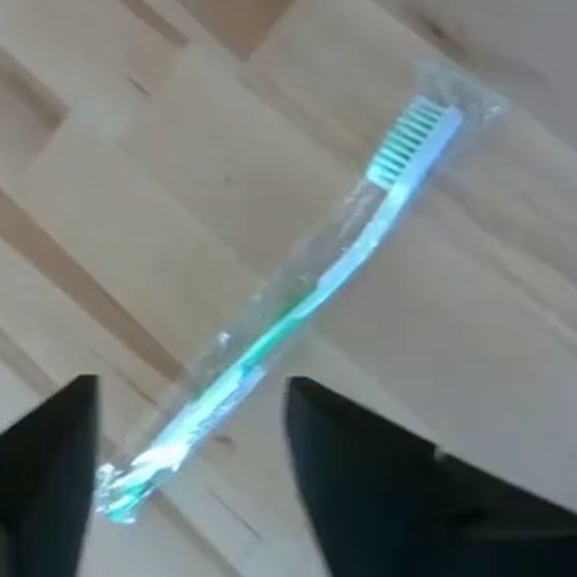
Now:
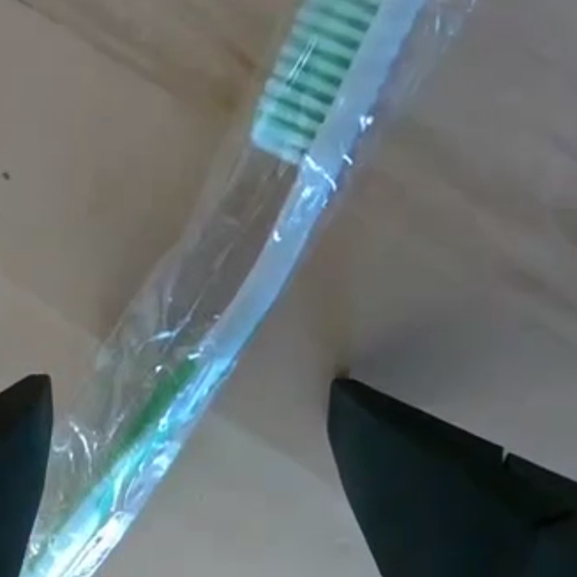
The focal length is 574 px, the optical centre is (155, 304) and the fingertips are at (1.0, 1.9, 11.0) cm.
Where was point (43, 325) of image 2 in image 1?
[230, 262]
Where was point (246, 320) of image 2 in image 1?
[346, 269]
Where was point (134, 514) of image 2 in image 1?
[266, 372]
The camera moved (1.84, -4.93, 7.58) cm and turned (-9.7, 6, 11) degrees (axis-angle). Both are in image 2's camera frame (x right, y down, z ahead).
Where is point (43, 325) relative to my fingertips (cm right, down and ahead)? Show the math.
Match in image 1: (230, 262)
Lens distortion: small
Without the rotation = (230, 262) rotated by (9.7, -6, -11) degrees = (152, 155)
Shift in y = 155 − 325 = -170 px
Pixels from centre = 155 − 304 = -149 px
Depth = (focal length × move down − pixels from centre × move ahead) ÷ shift = (574 × (-4.93) − (-149) × 7.58) ÷ (-170) = (-2829.82 − (-1129.42)) ÷ (-170) = -1700.4 ÷ (-170) = 10.0 cm
Right of the camera = (x − centre x) × depth ÷ focal length = (43 − 155) × 10.0 ÷ 574 = -2.0 cm
Down from the camera = (y − centre y) × depth ÷ focal length = (325 − 304) × 10.0 ÷ 574 = 0.4 cm
Offset = (right, down, depth) − fingertips = (-2.0, 0.4, 10.0) − (1.0, 1.9, 11.0) = (-3.0, -1.5, -1.0) cm
Between the fingers? maybe
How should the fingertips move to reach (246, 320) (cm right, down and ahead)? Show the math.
Match in image 1: (346, 269)
Lens distortion: small
Without the rotation = (346, 269) rotated by (9.7, -6, -11) degrees = (267, 142)
Shift in y = 142 − 320 = -178 px
Pixels from centre = 142 − 304 = -162 px
Depth = (focal length × move down − pixels from centre × move ahead) ÷ shift = (574 × (-4.93) − (-162) × 7.58) ÷ (-178) = (-2829.82 − (-1227.96)) ÷ (-178) = -1601.86 ÷ (-178) = 9.0 cm
Right of the camera = (x − centre x) × depth ÷ focal length = (246 − 155) × 9.0 ÷ 574 = 1.4 cm
Down from the camera = (y − centre y) × depth ÷ focal length = (320 − 304) × 9.0 ÷ 574 = 0.3 cm
Offset = (right, down, depth) − fingertips = (1.4, 0.3, 9.0) − (1.0, 1.9, 11.0) = (0.4, -1.6, -2.0) cm
Between the fingers? no
